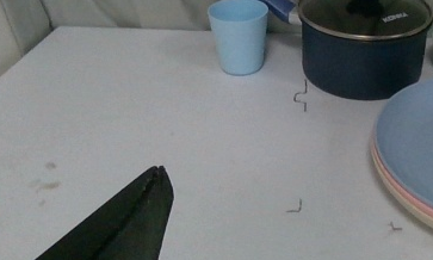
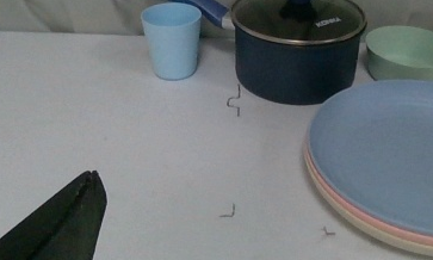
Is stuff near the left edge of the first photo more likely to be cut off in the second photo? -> yes
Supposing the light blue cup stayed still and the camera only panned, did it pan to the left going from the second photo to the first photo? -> yes
